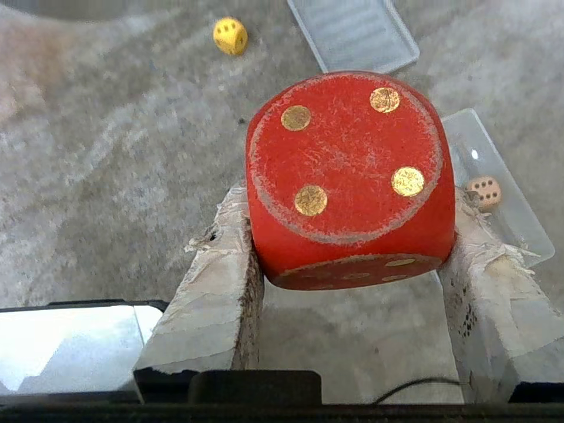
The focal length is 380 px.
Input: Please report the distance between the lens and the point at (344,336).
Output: 614 mm
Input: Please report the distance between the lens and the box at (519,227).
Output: 568 mm
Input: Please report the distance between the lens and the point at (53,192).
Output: 778 mm
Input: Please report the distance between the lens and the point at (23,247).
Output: 763 mm
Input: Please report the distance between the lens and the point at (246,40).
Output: 760 mm
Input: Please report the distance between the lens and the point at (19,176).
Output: 801 mm
